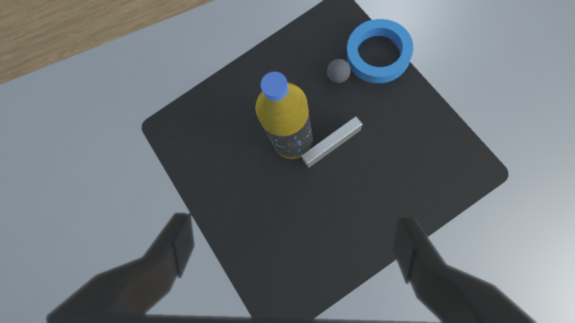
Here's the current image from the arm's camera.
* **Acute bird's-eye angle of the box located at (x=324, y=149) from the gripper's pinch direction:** 37°
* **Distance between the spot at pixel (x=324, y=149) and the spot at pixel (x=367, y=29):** 231 millimetres
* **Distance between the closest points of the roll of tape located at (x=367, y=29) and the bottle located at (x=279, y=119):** 127 millimetres
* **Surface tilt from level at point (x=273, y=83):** 0°
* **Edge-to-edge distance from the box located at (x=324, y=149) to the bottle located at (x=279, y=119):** 5 millimetres
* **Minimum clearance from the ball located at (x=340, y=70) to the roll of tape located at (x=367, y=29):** 6 millimetres
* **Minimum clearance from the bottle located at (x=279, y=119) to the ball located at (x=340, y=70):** 86 millimetres
